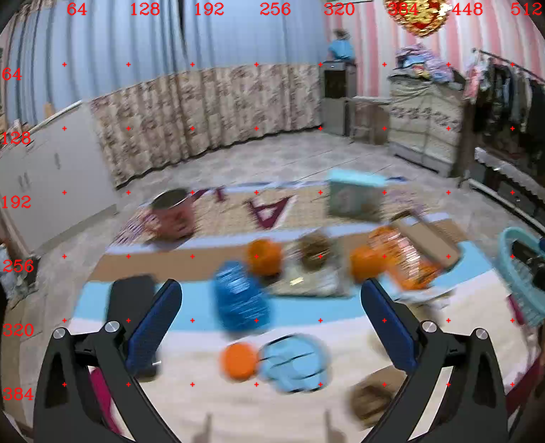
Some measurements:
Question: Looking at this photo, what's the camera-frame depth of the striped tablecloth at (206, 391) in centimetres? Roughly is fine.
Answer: 17 cm

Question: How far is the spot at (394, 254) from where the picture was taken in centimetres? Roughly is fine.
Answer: 30 cm

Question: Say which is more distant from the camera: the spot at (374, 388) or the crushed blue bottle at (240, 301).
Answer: The crushed blue bottle at (240, 301)

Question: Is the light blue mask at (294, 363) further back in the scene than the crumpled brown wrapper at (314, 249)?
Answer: No

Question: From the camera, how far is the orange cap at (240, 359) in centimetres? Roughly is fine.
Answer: 19 cm

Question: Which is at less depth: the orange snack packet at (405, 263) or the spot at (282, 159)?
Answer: The orange snack packet at (405, 263)

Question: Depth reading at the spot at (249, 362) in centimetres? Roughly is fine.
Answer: 18 cm

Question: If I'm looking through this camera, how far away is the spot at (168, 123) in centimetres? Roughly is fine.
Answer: 188 cm

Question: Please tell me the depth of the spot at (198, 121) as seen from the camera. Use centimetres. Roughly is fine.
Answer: 206 cm

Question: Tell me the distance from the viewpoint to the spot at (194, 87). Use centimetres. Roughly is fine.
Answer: 184 cm

